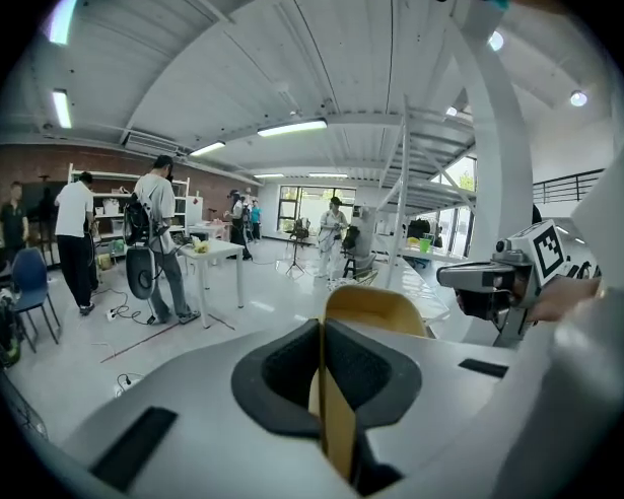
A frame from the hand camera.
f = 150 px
the spot at pixel column 339, row 245 further from lens than the spot at pixel column 394, row 175
[A] Yes
[B] No
Answer: A
Please identify which of the spot at pixel column 357, row 144 and the spot at pixel column 279, row 206 is nearest the camera.
[A] the spot at pixel column 279, row 206
[B] the spot at pixel column 357, row 144
Answer: B
Camera distance of the spot at pixel column 370, row 152?
[A] 6.61 m
[B] 3.31 m
[C] 26.44 m
[D] 13.22 m
Answer: B
i need the depth for the spot at pixel column 296, row 142
[A] 2.11 m
[B] 7.47 m
[C] 4.90 m
[D] 3.22 m
Answer: D
How far away does the spot at pixel column 269, row 278 sit from the point where this was shot?
[A] 0.62 m
[B] 2.80 m
[C] 5.96 m
[D] 1.32 m
Answer: B
Work out how far the spot at pixel column 279, row 206 is from the spot at pixel column 339, row 245.
[A] 1.87 m
[B] 3.80 m
[C] 7.69 m
Answer: B
